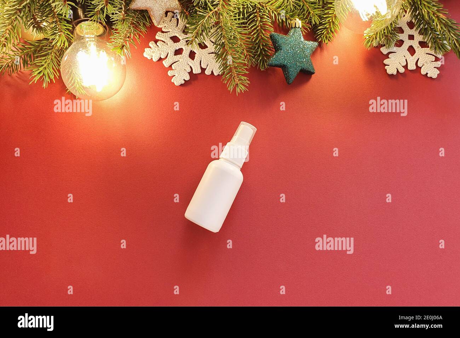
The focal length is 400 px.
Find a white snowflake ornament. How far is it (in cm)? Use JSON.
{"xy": [184, 58], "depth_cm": 40.6}
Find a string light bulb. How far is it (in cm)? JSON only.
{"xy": [92, 64], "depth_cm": 34.6}
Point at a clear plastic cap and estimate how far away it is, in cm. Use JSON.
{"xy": [239, 144], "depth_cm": 38.0}
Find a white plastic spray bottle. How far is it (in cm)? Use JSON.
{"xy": [221, 182], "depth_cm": 37.7}
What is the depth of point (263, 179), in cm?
41.0
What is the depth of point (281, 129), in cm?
41.1
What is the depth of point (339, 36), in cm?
41.3
